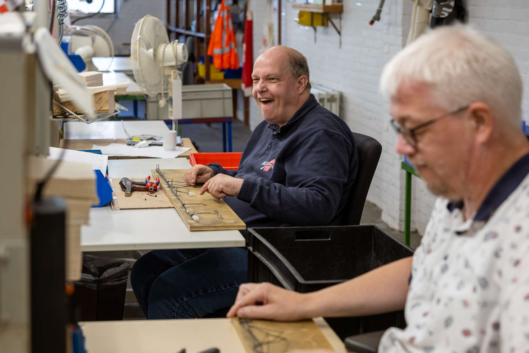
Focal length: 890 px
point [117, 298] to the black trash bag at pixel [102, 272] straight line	0.14 m.
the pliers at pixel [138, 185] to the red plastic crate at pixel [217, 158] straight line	0.71 m.
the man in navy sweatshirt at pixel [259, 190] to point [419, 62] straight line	1.22 m.
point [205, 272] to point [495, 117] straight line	1.54 m.
